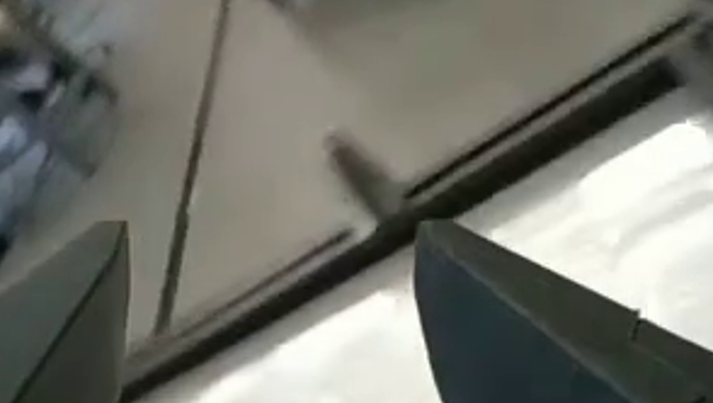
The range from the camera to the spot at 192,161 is 276.2 centimetres.
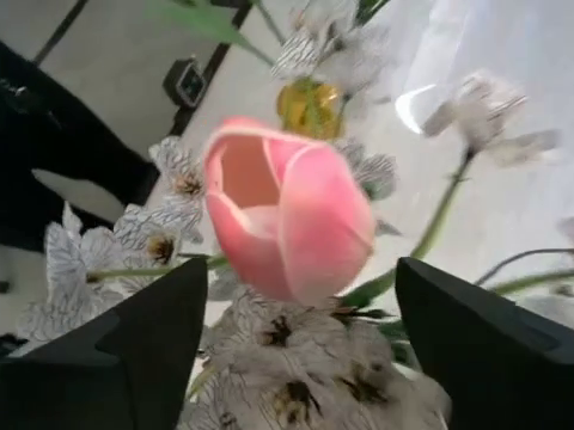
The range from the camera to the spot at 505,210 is 39.5 centimetres.
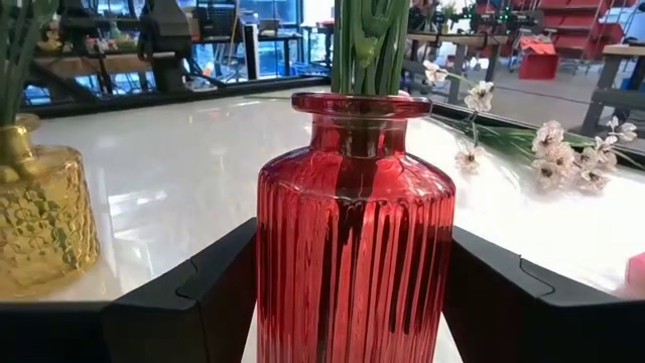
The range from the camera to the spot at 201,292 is 6.0 centimetres.
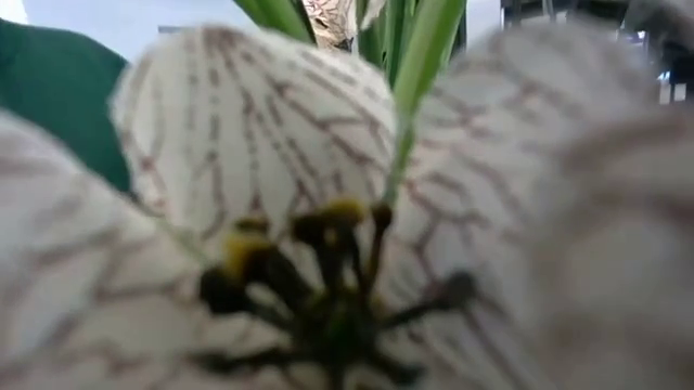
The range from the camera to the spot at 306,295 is 7.0 centimetres.
